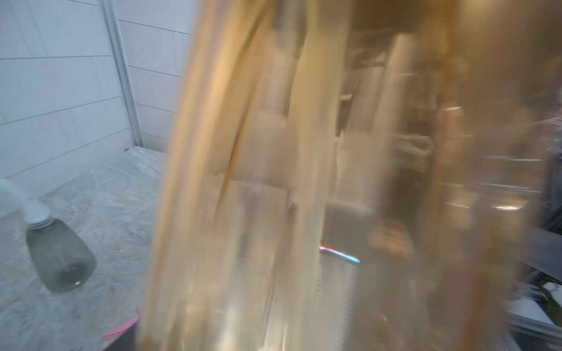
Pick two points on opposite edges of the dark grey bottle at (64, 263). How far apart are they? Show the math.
Physical size ≈ 13.9 cm
Endpoints: (46, 223), (76, 287)
Size in pixels = √((76 - 46)² + (287 - 223)²) = 71 px
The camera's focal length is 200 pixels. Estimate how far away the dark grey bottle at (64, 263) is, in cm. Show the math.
Distance = focal length × physical size / size in pixels = 200 × 13.9 / 71 = 39.2 cm
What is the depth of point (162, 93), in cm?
74.8
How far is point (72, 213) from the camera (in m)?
0.527
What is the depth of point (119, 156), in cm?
75.7
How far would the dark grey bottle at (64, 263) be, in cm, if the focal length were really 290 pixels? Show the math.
Distance = focal length × physical size / size in pixels = 290 × 13.9 / 71 = 56.8 cm
